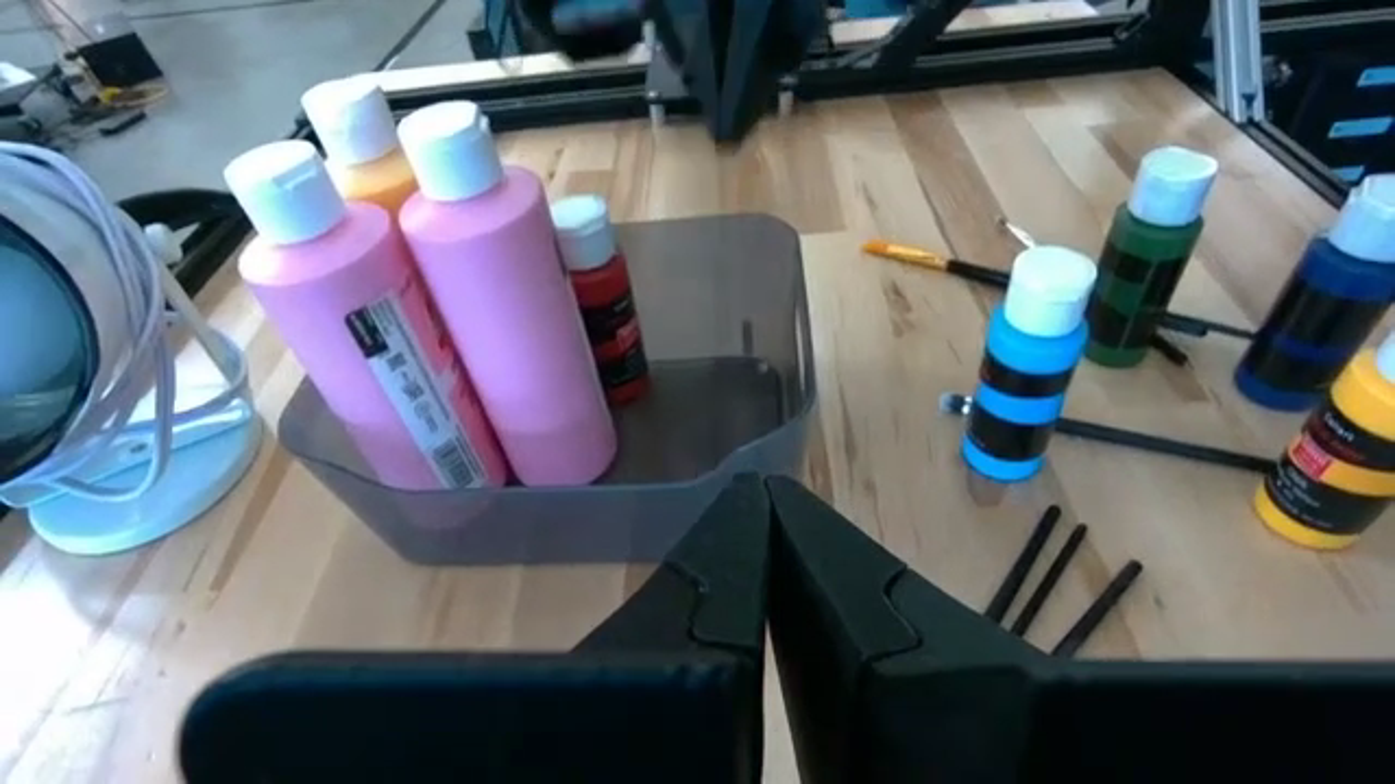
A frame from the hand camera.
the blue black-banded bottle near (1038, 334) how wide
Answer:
Around 1.2 in, I'd say.
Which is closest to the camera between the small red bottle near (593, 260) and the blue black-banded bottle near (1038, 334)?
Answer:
Should be the blue black-banded bottle.
